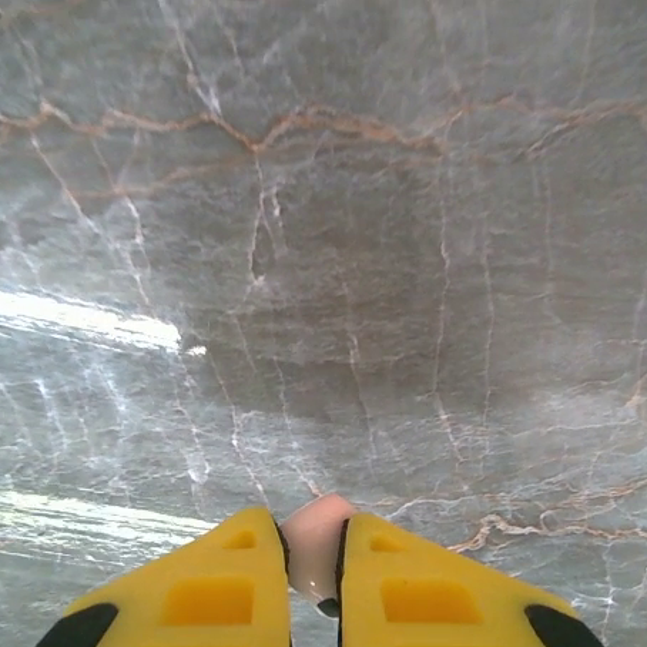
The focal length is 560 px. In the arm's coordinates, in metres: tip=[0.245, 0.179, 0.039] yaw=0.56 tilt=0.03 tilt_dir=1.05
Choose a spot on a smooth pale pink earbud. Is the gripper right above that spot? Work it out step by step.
Smooth pale pink earbud: pixel (311, 530)
Spot straight below the gripper: (318, 444)
Offset right in the image ≈ -0.002 m
Offset up in the image ≈ 0.007 m (as if seen from straight overhead; perspective puts the point's pixel below the landing spot)
Image right, in the arm's axes = (cos(yaw), sin(yaw)) = (cos(0.56), sin(0.56)) = (0.847, 0.531)
Image up, in the arm's axes = (-sin(yaw), cos(yaw)) = (-0.531, 0.847)
Move = offset right × image right + offset up × image up = -0.002 × (0.847, 0.531) + 0.007 × (-0.531, 0.847) = (-0.005, 0.005) m
New position = tip + move = (0.245, 0.179) + (-0.005, 0.005) = (0.240, 0.184) m
Length of the move = √((-0.005)² + 0.005²) = 0.007 m
Lined up (within 0.02 m)? 0.007 < 0.02, so yes
